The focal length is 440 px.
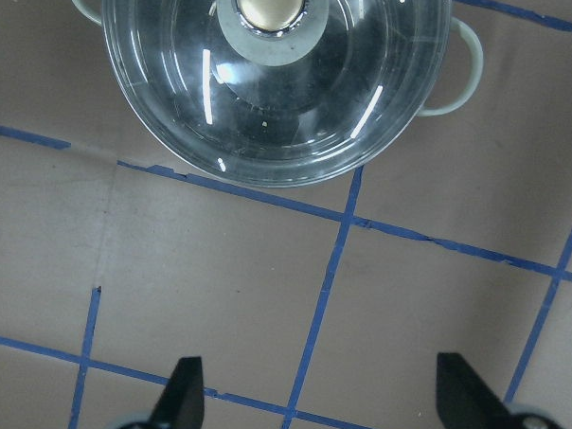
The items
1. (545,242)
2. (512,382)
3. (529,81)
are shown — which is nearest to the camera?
(529,81)

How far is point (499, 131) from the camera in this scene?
44.4cm

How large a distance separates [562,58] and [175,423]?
482mm

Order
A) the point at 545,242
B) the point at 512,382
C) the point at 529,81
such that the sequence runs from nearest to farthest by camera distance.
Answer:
the point at 529,81
the point at 545,242
the point at 512,382

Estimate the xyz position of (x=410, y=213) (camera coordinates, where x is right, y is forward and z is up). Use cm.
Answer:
(13.1, 46.2, 0.1)

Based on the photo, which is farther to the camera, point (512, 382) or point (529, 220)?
point (512, 382)

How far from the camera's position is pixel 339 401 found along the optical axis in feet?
1.663

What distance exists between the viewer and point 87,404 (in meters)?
0.517

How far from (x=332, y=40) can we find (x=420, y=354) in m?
0.346

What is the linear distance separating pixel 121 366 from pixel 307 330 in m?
0.218

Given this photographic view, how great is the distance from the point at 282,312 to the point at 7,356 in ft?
1.064

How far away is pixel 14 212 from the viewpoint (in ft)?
1.556

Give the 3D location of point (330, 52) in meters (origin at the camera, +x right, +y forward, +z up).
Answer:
(0.041, 0.399, 0.147)

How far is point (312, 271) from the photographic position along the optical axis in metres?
0.477

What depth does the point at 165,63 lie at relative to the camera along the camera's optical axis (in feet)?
1.153

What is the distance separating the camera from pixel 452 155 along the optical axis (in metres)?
0.450

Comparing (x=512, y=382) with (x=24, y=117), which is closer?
(x=24, y=117)

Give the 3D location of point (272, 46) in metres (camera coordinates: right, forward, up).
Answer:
(-0.008, 0.271, 0.104)

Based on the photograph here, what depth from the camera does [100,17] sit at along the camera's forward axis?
319 millimetres

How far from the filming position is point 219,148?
13.38 inches

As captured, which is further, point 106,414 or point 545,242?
point 106,414

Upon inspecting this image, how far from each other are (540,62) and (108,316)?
1.721ft

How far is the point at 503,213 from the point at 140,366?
43.3 cm
